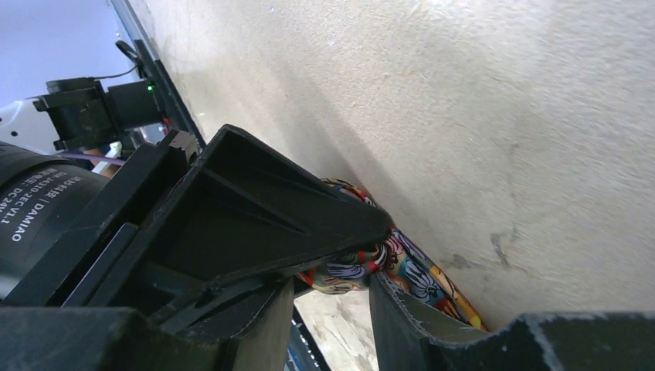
From this vantage point, how far off is the surface at x=409, y=164? Roughly is fine. Say it as you would aloud. five inches
From this vantage point, how far off is the surface at x=279, y=110? Roughly is fine. Say it as you would aloud. eight inches
From this vantage point, how far off is the surface at x=458, y=329? Roughly is fine. Say it as you would aloud. three inches
From this vantage point, how far off is the surface at x=243, y=110? Roughly is fine. Say it as you would aloud. ten inches
From this vantage point, how far off is the surface at x=269, y=59? Roughly is fine. Say it as you would aloud. eight inches
From this vantage point, how far off is the surface at x=582, y=253? Roughly is fine. Say it as you would aloud. three inches
How far would I have to move to get from the surface at x=409, y=164 to the surface at x=458, y=329 in a straight line? Roughly is fine. Say it as you would aloud. three inches
How much is the distance from the surface at x=269, y=59 to the surface at x=243, y=110? Roughly is fine. Say it as you would aloud. three inches
